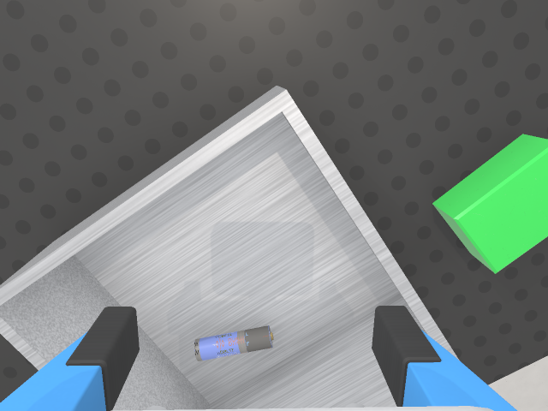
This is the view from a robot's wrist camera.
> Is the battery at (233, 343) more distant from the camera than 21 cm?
yes
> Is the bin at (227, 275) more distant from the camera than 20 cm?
yes
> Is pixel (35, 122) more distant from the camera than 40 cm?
no
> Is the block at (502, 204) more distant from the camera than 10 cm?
yes
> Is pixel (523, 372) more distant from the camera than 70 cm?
yes
